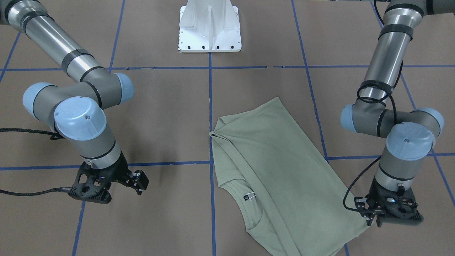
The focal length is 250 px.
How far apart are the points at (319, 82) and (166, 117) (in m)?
0.628
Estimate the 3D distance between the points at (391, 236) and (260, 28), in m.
0.937
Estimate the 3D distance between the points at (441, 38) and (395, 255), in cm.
101.4
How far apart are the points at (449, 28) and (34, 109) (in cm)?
163.3
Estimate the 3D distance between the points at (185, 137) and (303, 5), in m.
0.869
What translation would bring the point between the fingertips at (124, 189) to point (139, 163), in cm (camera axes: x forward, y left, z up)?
13.4, 0.7, 5.6
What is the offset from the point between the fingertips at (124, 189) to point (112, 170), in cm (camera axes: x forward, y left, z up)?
-13.7, -3.2, 7.5
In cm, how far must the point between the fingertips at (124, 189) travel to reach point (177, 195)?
16.6
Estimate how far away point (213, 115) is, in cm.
91.3
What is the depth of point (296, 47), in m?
1.068
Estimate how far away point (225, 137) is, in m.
0.851
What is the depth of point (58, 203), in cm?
75.7
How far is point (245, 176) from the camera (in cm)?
80.4
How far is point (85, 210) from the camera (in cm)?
75.3
